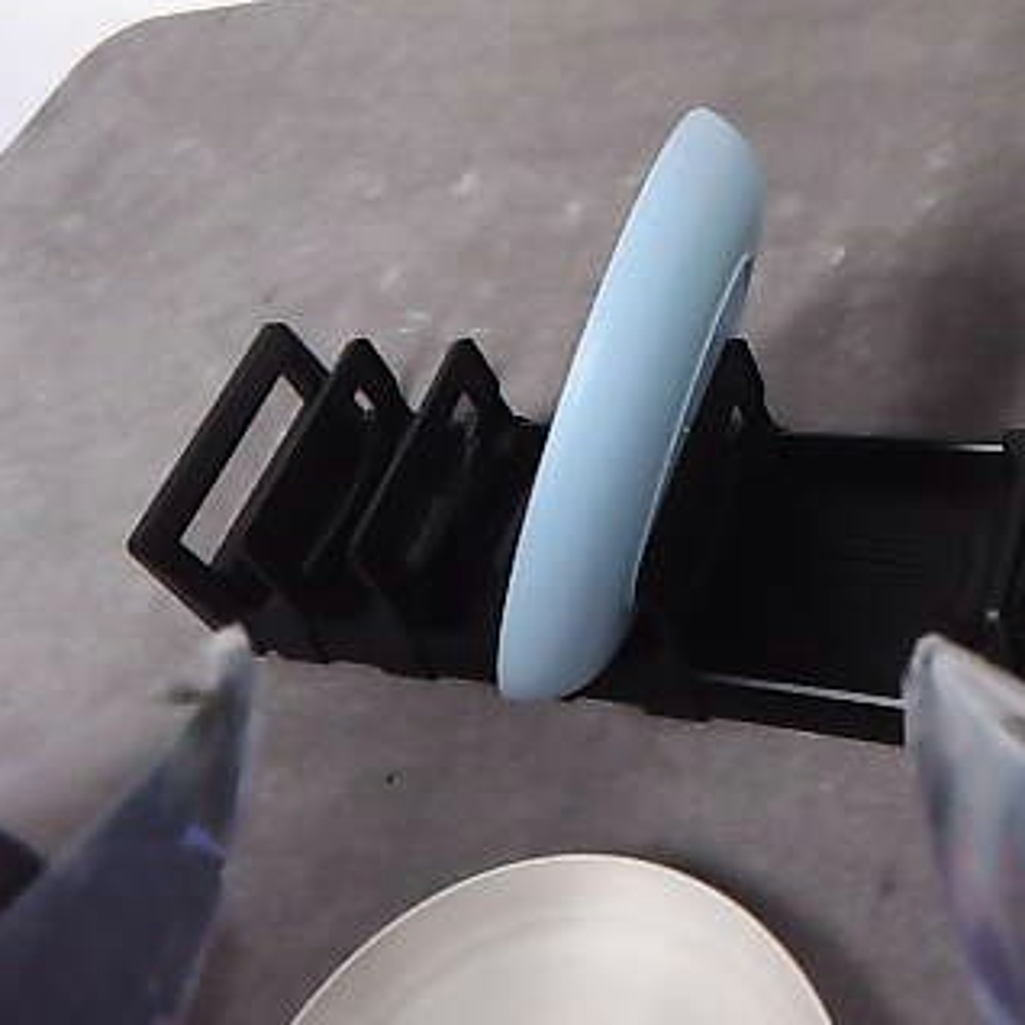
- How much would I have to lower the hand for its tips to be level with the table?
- The drop is 31.2 centimetres.
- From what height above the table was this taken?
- It's 41.9 centimetres up.
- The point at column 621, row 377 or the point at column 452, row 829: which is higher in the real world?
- The point at column 621, row 377 is higher.
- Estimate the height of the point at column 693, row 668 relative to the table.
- Its height is 2.2 centimetres.
